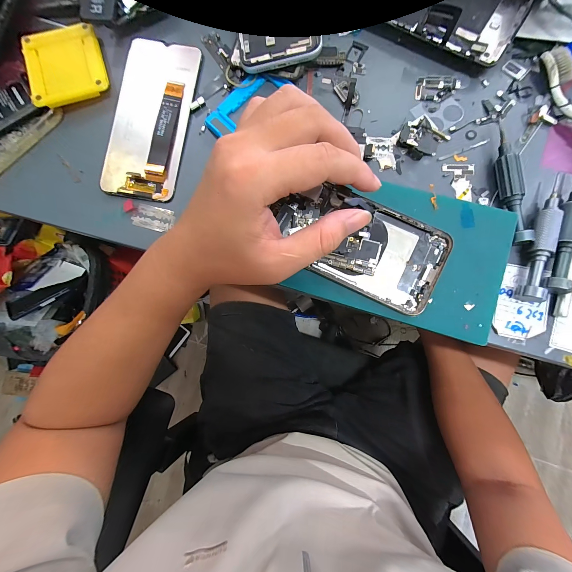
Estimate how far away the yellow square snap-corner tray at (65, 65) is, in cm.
23.6
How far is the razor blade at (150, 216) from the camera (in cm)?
22.8
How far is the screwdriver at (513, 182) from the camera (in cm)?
20.0
